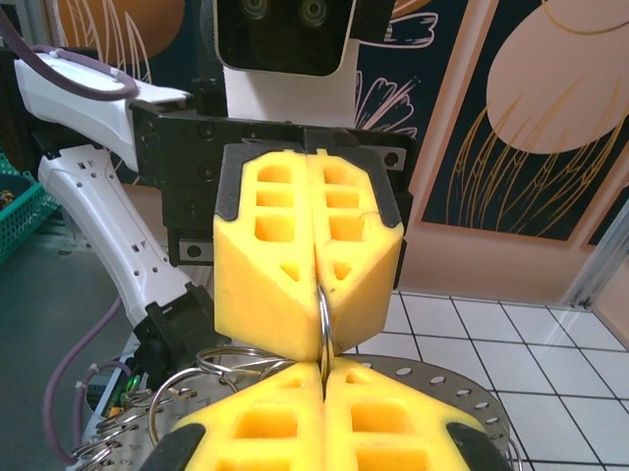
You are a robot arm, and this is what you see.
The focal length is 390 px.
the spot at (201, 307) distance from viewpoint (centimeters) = 42
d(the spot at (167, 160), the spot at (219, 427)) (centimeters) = 10
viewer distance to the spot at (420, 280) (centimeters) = 79
